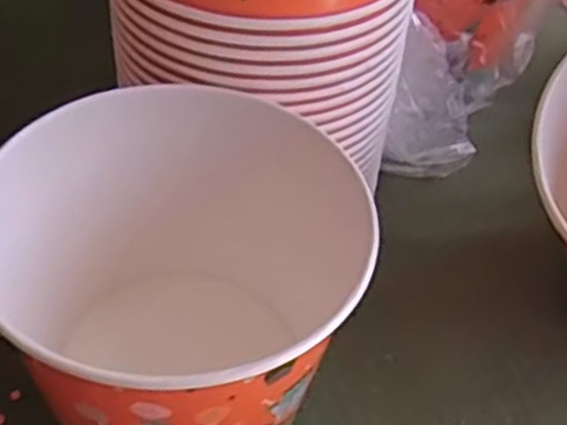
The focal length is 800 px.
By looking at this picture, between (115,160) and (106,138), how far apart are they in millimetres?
13

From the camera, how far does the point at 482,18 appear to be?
56.3 cm

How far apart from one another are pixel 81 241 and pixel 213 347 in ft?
0.33

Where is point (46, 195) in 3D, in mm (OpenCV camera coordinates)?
(-111, -8, 374)

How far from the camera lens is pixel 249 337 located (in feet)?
1.48

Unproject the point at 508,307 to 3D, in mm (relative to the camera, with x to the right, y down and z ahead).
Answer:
(140, 60, 494)

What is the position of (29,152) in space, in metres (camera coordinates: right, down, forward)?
(-0.114, -0.027, 0.358)

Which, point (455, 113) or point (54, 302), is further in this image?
point (455, 113)

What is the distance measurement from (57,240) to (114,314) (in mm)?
57

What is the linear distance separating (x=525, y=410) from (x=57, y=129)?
0.29 m

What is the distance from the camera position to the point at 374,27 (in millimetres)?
394

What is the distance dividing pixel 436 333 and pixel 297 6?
218 mm

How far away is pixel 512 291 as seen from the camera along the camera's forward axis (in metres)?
0.50

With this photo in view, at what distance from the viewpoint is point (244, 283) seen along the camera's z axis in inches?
17.40

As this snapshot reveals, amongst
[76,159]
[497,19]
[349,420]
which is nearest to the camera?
[76,159]

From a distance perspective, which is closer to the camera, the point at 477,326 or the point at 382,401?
the point at 382,401

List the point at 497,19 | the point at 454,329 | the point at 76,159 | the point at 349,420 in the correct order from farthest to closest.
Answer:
the point at 497,19 → the point at 454,329 → the point at 349,420 → the point at 76,159

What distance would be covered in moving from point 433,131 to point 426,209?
5.9 cm

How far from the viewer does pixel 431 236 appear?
0.53m

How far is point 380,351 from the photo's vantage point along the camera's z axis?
0.46 m

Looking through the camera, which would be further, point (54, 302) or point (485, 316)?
point (485, 316)

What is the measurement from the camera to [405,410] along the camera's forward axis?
43.3 cm

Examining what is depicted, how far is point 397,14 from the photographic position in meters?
0.41
